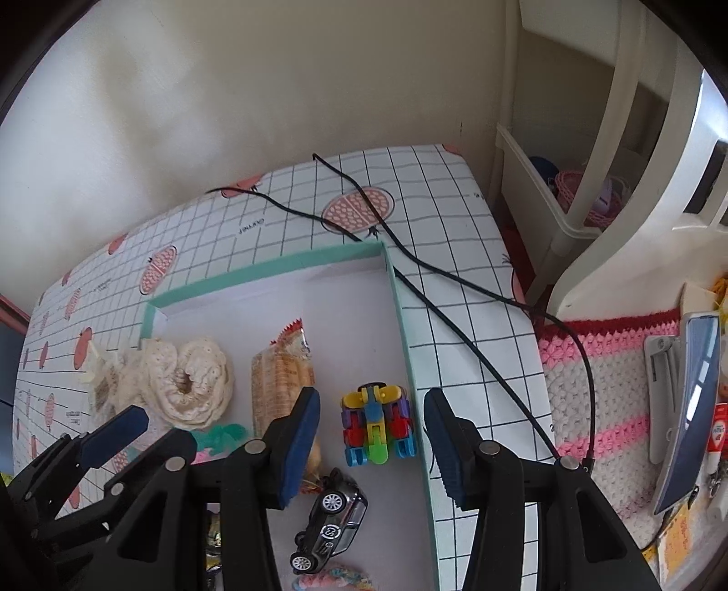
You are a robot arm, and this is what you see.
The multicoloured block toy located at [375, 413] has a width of 3.5 cm.
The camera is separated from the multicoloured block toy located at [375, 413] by 13.2 cm.
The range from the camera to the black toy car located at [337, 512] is 11.8 cm.
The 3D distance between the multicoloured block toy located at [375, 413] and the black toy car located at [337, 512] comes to 5.7 cm.
